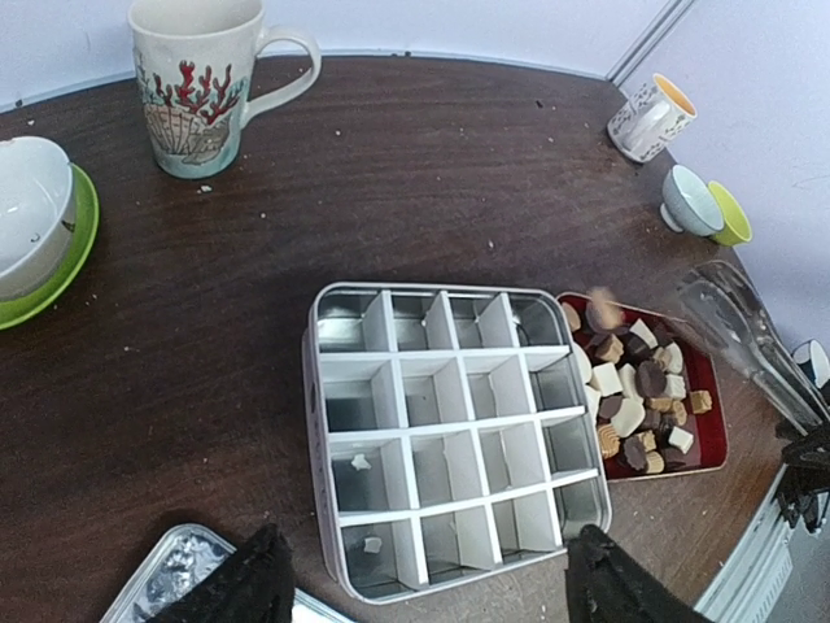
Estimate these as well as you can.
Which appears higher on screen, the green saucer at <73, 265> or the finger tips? the green saucer at <73, 265>
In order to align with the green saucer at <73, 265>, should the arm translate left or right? left
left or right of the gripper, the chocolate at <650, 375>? right
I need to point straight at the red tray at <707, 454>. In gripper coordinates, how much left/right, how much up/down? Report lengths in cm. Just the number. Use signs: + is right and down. 30.1, 20.4
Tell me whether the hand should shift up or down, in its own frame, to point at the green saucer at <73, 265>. up
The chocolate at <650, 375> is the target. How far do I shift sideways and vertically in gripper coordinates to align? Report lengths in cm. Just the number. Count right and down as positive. 20.0, 10.5
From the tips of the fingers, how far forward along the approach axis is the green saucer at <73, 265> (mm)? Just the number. 157
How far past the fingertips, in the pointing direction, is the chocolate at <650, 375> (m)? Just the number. 0.249
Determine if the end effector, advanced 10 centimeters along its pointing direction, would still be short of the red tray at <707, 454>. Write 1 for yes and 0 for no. 1
